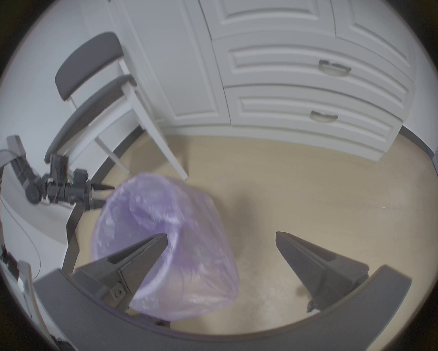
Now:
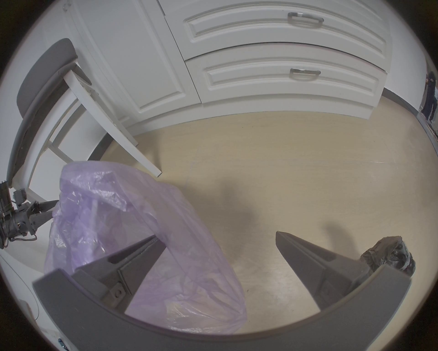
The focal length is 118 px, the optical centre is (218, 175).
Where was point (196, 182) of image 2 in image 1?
[217, 192]
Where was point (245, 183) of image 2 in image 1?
[254, 202]
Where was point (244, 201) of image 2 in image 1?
[250, 215]
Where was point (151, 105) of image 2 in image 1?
[187, 115]
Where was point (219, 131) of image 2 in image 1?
[242, 152]
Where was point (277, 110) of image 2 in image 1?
[295, 142]
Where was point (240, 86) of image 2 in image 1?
[266, 118]
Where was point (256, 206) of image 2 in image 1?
[259, 221]
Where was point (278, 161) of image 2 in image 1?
[284, 189]
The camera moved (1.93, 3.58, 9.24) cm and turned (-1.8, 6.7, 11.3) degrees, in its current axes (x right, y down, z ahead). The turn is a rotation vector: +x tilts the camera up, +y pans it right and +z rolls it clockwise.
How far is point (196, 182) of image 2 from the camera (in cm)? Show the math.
Match in image 1: (217, 192)
Lens distortion: small
With the camera's turn undone = (217, 192) rotated by (1.8, -6.7, -11.3) degrees = (206, 190)
Shift in x = 206 - 196 = 10 px
Pixels from centre = 206 - 218 = -12 px
Depth = (focal length * move right - pixels from centre * move ahead) / shift = (118 * 1.93 - (-12) * 9.24) / 10 = (227.74 - (-110.88)) / 10 = 338.62 / 10 = 33.9 cm
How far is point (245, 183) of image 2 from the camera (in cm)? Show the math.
Match in image 1: (254, 202)
Lens distortion: small
With the camera's turn undone = (254, 202) rotated by (1.8, -6.7, -11.3) degrees = (243, 191)
Shift in y = 191 - 183 = 8 px, too small to triangulate
Depth by eye ~ 30.3 cm
